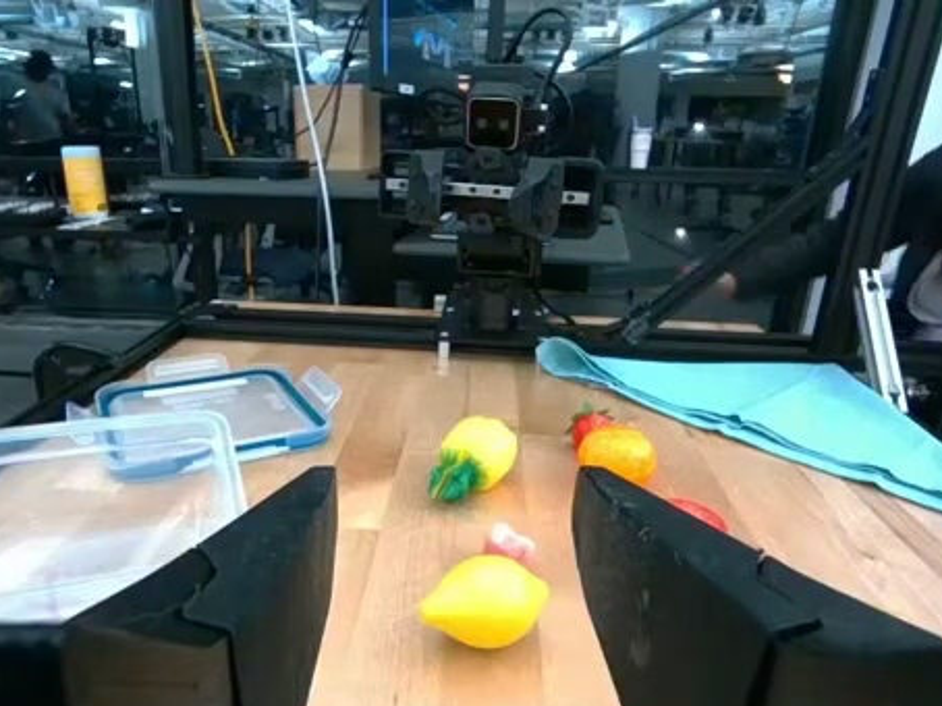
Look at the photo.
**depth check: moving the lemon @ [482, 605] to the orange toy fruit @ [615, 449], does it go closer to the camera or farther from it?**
farther

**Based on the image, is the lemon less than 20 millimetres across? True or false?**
False.

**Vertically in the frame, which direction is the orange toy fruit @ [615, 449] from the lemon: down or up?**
up

